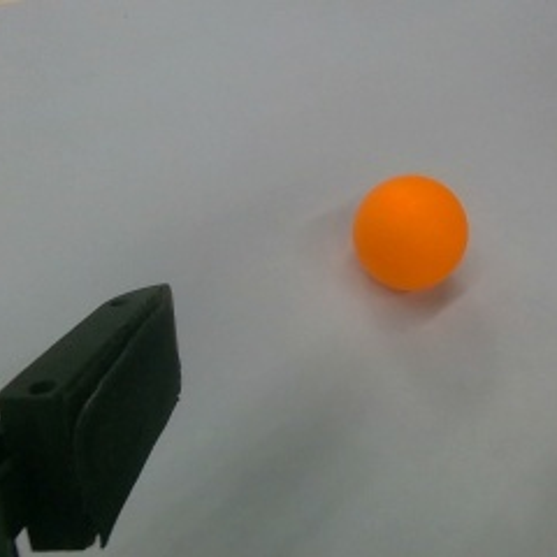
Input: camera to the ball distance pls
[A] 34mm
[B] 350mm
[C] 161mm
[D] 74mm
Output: [C] 161mm
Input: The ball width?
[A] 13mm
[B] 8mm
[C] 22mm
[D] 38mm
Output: [D] 38mm
